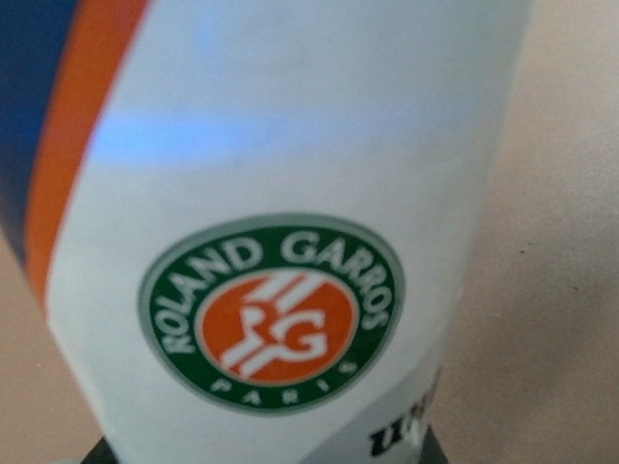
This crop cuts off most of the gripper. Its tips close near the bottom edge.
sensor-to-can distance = 5.2 centimeters
